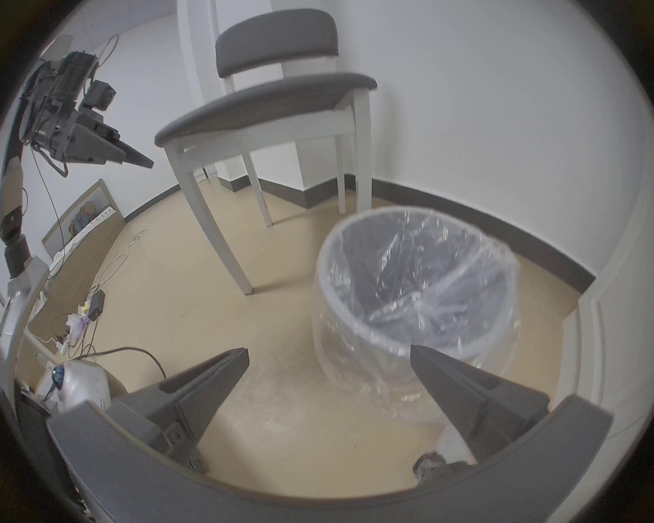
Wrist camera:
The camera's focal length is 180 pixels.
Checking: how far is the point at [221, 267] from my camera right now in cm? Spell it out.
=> fifty-nine centimetres
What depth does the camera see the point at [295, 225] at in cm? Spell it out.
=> seventy-three centimetres
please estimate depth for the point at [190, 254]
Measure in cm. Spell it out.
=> seventy centimetres
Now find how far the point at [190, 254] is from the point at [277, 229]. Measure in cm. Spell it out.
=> forty-four centimetres
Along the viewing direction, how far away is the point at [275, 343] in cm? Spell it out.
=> thirty-seven centimetres
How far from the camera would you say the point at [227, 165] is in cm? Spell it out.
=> one hundred eleven centimetres
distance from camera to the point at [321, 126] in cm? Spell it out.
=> twenty-three centimetres
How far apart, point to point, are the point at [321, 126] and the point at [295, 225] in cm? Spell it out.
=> fifty-two centimetres
